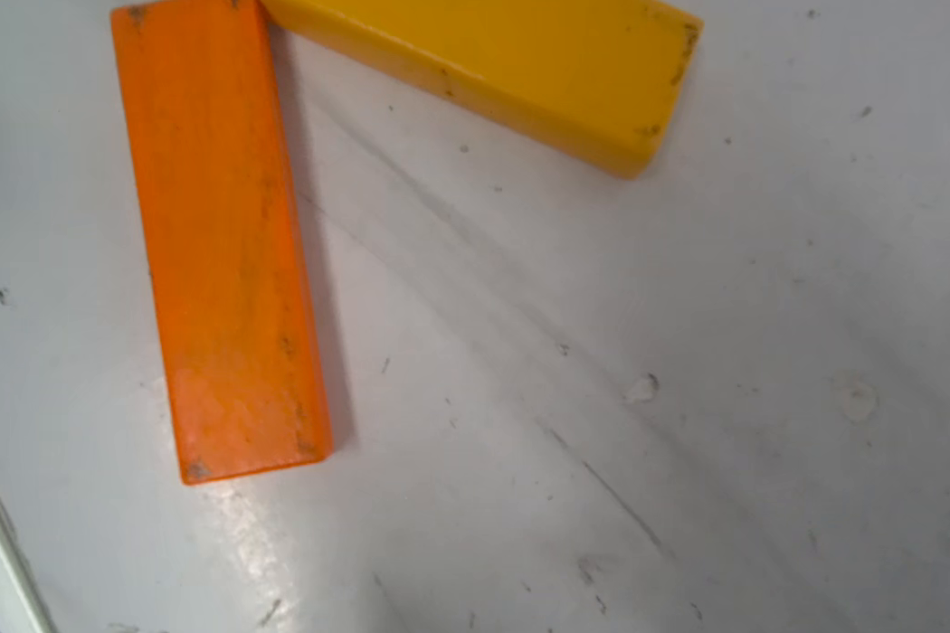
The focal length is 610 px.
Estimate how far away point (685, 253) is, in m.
0.13
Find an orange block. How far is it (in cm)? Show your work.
Location: (193, 46)
Opposite edges: (147, 247), (297, 223)
Apparent span = √((297 - 147)² + (247 - 223)²) = 152 px
Real span ≈ 2.9 cm
Depth = focal length × real span / apparent span = 610 × 2.9 / 152 = 11.6 cm
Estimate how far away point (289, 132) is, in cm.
12.9
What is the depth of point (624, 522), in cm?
12.9
